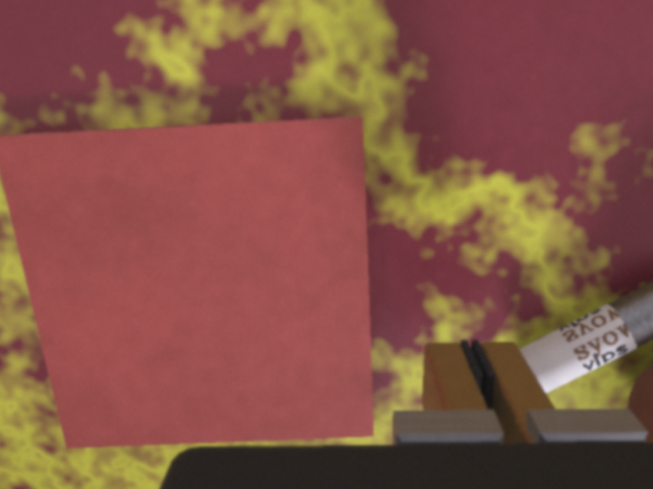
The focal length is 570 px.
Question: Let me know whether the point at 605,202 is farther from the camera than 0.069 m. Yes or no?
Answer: Yes

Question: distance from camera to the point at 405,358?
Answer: 0.173 m

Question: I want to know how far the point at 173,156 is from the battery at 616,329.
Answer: 0.129 m

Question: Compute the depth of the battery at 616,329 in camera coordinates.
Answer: 0.154 m

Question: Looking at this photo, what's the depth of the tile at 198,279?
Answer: 0.161 m

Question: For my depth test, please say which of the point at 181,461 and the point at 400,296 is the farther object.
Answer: The point at 400,296

